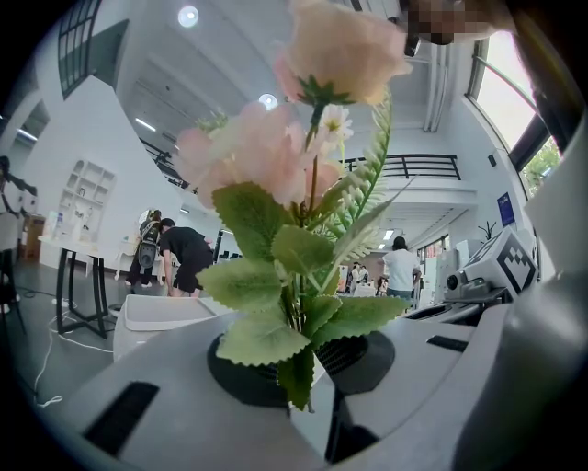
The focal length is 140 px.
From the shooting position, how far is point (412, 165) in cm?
234.1

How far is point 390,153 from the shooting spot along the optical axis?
294.1 centimetres

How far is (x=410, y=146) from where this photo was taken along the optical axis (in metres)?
2.64

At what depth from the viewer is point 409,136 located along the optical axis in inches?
101.04

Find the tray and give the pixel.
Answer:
(162,312)

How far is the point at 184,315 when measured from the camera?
0.40m

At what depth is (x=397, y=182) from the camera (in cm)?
221.0
